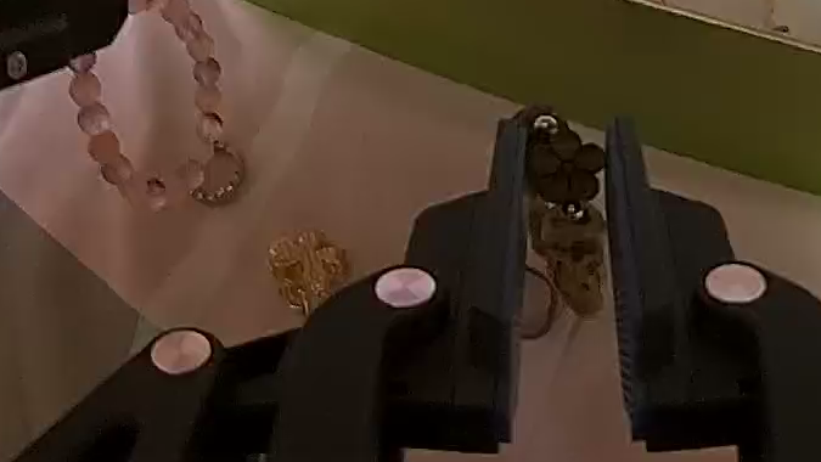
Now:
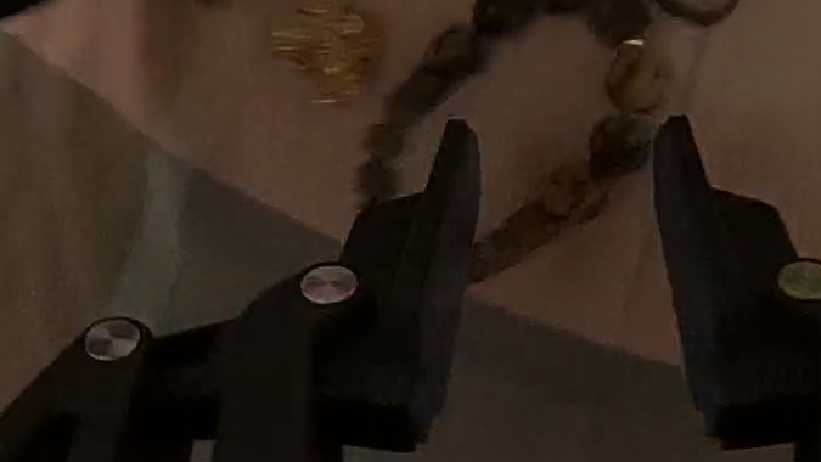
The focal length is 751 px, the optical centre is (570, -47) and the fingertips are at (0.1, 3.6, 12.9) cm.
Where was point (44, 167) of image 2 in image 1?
[16, 308]
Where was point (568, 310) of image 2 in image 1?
out of view
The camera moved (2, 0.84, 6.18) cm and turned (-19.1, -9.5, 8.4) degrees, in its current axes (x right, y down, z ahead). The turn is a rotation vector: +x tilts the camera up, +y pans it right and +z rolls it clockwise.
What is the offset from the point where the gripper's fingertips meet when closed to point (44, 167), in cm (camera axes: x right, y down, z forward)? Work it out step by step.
Match in image 1: (16, 308)
Lens distortion: too large to triangulate
Depth ≈ 17.6 cm
Right of the camera ≈ -15.6 cm
Down from the camera ≈ 6.3 cm
Offset = (right, down, depth) - fingertips = (-15.6, 6.3, 17.6) - (0.1, 3.6, 12.9) = (-15.7, 2.7, 4.7) cm
Between the fingers? no
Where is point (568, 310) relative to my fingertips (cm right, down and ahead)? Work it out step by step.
Match in image 1: out of view, so can't triangulate
Depth ≈ 12.9 cm
Right of the camera ≈ 0.0 cm
Down from the camera ≈ 6.7 cm
Offset = (right, down, depth) - fingertips = (0.0, 6.7, 12.9) - (0.1, 3.6, 12.9) = (-0.1, 3.1, 0.0) cm
Between the fingers? no
